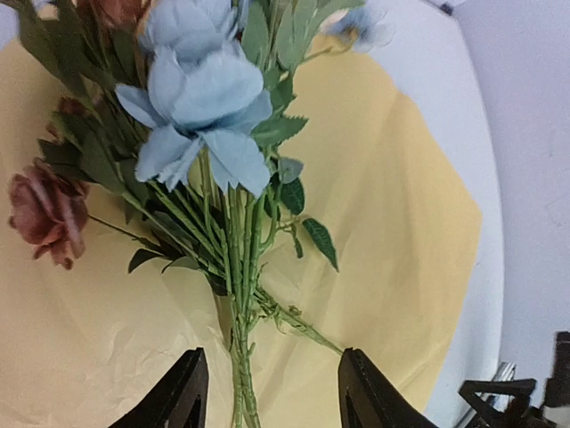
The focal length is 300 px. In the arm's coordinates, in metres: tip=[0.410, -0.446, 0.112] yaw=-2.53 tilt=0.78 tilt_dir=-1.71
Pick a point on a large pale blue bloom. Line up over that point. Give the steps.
Large pale blue bloom: pixel (200, 102)
Where the gripper would land: (190, 305)
Offset right in the image ≈ -0.023 m, ignoring height (the point only appears right of the landing spot because of the viewpoint)
Offset up in the image ≈ 0.092 m
Image right, in the arm's axes = (cos(yaw), sin(yaw)) = (cos(-2.53), sin(-2.53)) = (-0.819, -0.574)
Image up, in the arm's axes = (-sin(yaw), cos(yaw)) = (0.574, -0.819)
Move = offset right × image right + offset up × image up = -0.023 × (-0.819, -0.574) + 0.092 × (0.574, -0.819) = (0.072, -0.062) m
New position = tip + move = (0.410, -0.446) + (0.072, -0.062) = (0.482, -0.508) m
Length of the move = √(0.072² + (-0.062)²) = 0.095 m
Lined up before the move (within 0.02 m)? 0.095 ≥ 0.02, so no
